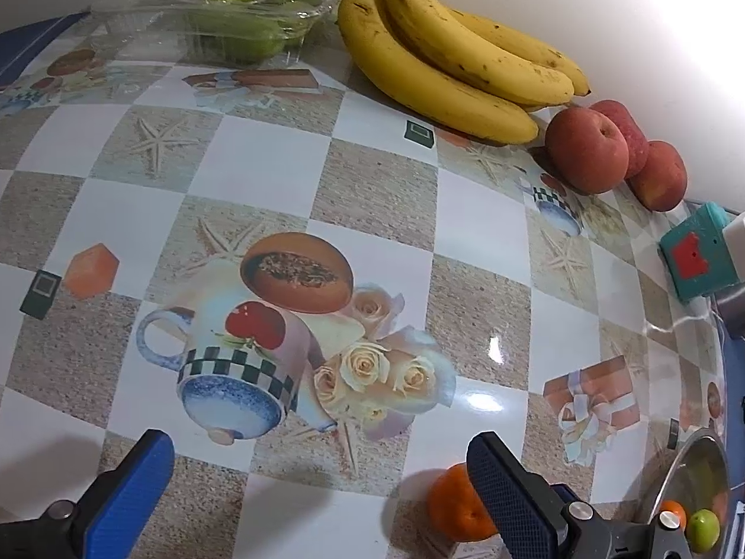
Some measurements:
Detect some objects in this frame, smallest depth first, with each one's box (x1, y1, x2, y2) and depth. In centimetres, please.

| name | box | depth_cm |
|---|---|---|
| green fruit | [188, 3, 284, 64] | 19.1 |
| red peach | [545, 107, 629, 194] | 19.2 |

